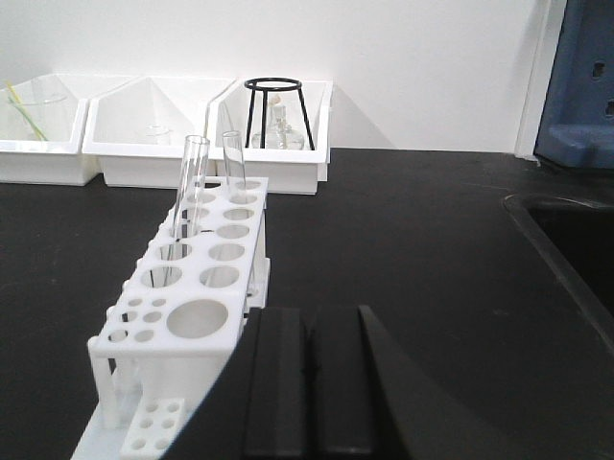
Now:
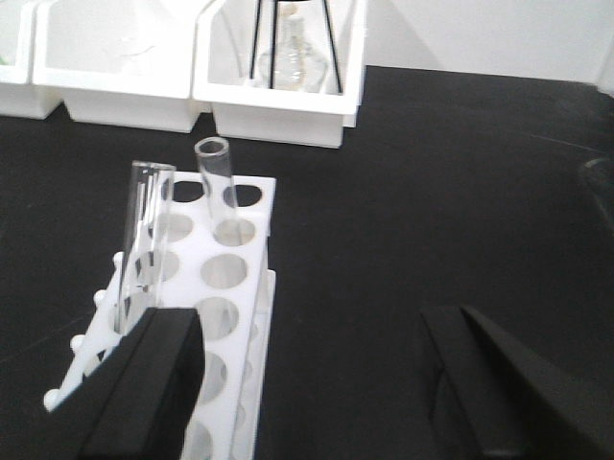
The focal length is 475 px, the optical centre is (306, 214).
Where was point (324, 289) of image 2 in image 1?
[308, 271]
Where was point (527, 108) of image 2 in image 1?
[460, 169]
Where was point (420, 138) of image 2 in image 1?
[378, 188]
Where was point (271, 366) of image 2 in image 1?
[271, 311]
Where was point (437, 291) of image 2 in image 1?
[393, 269]
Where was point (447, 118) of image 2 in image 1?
[398, 176]
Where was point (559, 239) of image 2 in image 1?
[484, 238]
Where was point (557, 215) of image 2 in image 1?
[483, 226]
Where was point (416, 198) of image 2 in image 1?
[376, 221]
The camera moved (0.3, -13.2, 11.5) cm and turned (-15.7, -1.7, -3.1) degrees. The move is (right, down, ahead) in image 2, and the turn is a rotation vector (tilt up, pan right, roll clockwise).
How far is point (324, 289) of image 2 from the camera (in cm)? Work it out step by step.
Same point in image 1: (308, 271)
Lens distortion: small
Without the rotation = (308, 271) rotated by (15.7, 1.7, 3.1) degrees = (323, 140)
Parallax in y = 140 − 289 = -149 px
Pixels from centre = 140 − 214 = -74 px
Depth = (focal length × move down − pixels from centre × move ahead) ÷ parallax = (475 × (-13.2) − (-74) × 11.5) ÷ (-149) = (-6270 − (-851)) ÷ (-149) = -5419 ÷ (-149) = 36.4 cm
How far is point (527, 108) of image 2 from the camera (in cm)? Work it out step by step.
Same point in image 1: (460, 169)
Lens distortion: small
Without the rotation = (460, 169) rotated by (15.7, 1.7, 3.1) degrees = (492, 39)
Parallax in y = 39 − 108 = -69 px
Pixels from centre = 39 − 214 = -175 px
Depth = (focal length × move down − pixels from centre × move ahead) ÷ parallax = (475 × (-13.2) − (-175) × 11.5) ÷ (-69) = (-6270 − (-2012.5)) ÷ (-69) = -4257.5 ÷ (-69) = 61.7 cm
